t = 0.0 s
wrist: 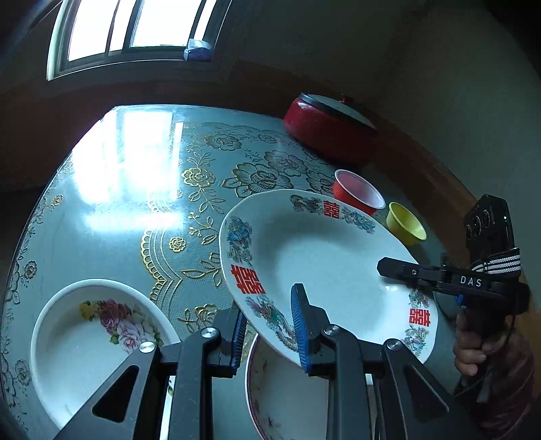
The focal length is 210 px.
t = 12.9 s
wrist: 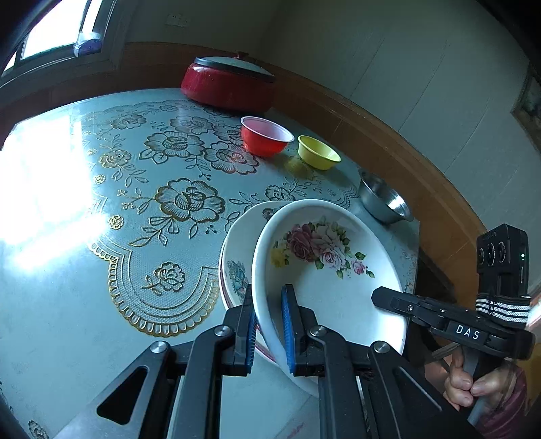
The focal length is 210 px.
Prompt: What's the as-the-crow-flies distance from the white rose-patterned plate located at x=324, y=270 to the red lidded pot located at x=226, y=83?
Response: about 0.574 m

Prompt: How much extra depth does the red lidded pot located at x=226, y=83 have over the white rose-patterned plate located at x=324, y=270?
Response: about 0.296 m

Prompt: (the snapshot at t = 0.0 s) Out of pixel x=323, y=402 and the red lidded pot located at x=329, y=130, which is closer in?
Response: pixel x=323, y=402

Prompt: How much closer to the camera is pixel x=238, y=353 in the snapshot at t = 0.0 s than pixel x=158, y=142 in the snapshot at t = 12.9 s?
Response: 0.244 m

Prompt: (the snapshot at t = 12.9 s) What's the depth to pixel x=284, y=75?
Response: about 1.205 m

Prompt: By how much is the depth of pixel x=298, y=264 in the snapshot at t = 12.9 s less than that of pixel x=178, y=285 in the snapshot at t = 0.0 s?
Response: 0.042 m

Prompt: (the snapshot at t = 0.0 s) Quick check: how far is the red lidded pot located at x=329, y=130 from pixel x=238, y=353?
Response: about 0.586 m

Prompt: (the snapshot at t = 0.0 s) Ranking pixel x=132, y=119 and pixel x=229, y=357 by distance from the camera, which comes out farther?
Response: pixel x=132, y=119

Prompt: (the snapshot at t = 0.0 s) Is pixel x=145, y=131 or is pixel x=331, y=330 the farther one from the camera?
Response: pixel x=145, y=131

